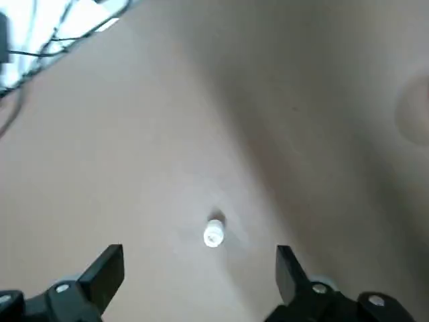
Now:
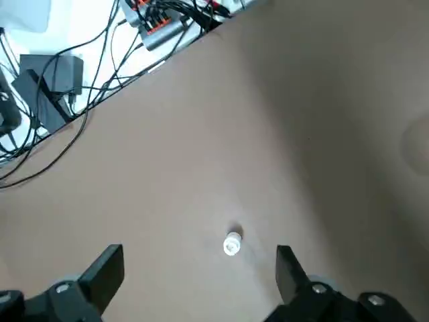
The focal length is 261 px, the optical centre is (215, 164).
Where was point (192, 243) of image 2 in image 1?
[168, 236]
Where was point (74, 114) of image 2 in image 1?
[7, 88]
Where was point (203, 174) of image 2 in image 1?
[175, 156]
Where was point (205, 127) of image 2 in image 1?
[175, 100]
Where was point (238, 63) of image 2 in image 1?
[211, 19]
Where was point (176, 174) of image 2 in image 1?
[143, 158]
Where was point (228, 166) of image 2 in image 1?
[204, 146]
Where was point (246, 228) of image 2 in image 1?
[228, 215]
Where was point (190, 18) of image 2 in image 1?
out of view
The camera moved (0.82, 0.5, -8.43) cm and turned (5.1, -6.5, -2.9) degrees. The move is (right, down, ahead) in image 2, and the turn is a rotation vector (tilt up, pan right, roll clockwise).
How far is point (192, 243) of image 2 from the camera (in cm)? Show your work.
Match in image 1: (168, 236)
Lens distortion: small
With the camera's turn undone = (168, 236) rotated by (-5.1, 6.5, 2.9) degrees = (193, 259)
Shift in y = 259 - 243 = 16 px
Pixels from centre = 259 - 164 = 95 px
Depth = (focal length * move down - pixels from centre * move ahead) / shift = (261 * 0.5 - 95 * (-8.43)) / 16 = (130.5 - (-800.85)) / 16 = 931.35 / 16 = 58.2 cm
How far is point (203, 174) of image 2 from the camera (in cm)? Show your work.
Match in image 1: (175, 156)
Lens distortion: small
With the camera's turn undone = (175, 156) rotated by (-5.1, 6.5, 2.9) degrees = (205, 178)
Shift in y = 178 - 174 = 4 px, too small to triangulate
Depth by eye ~ 57.6 cm
